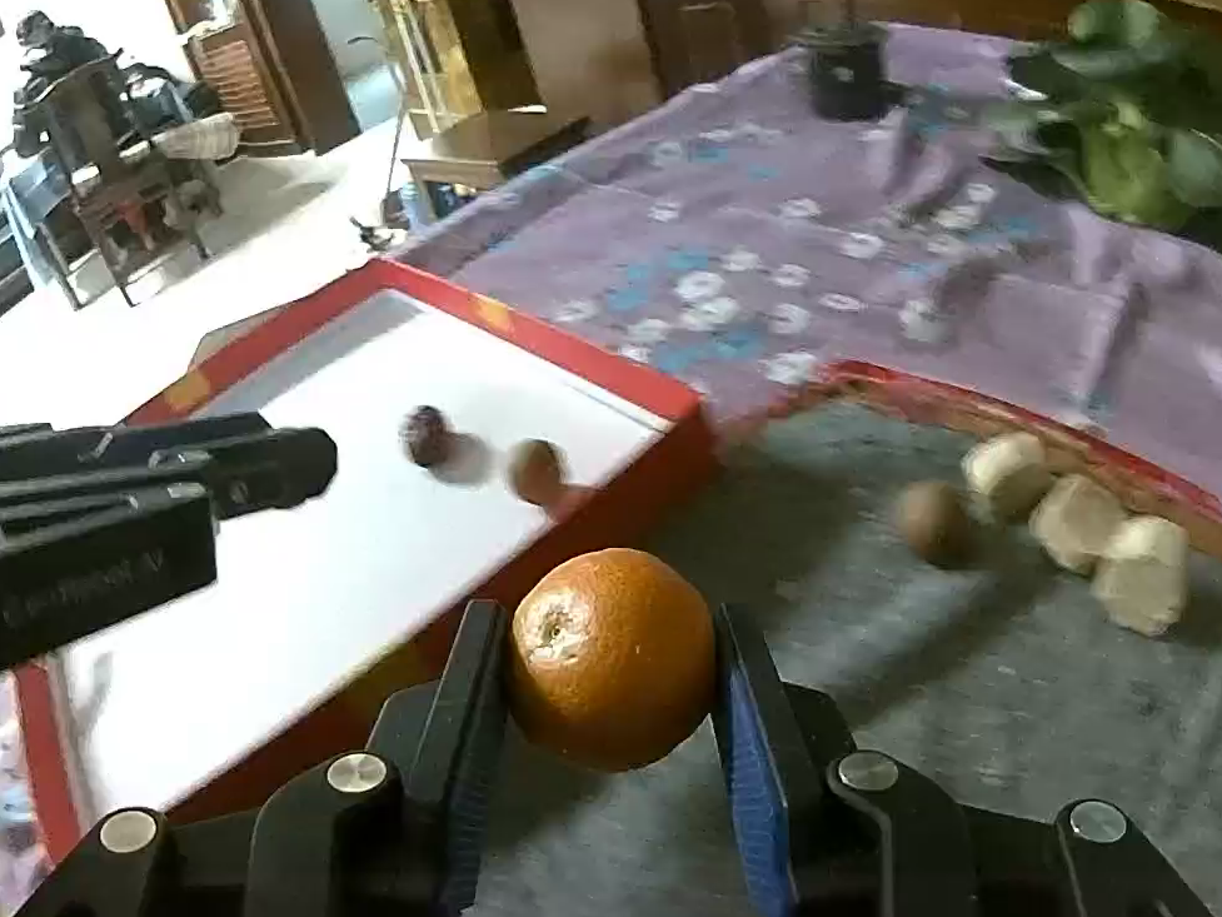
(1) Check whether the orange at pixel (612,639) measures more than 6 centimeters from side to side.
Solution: No.
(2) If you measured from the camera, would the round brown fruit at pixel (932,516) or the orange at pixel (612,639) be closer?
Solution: orange
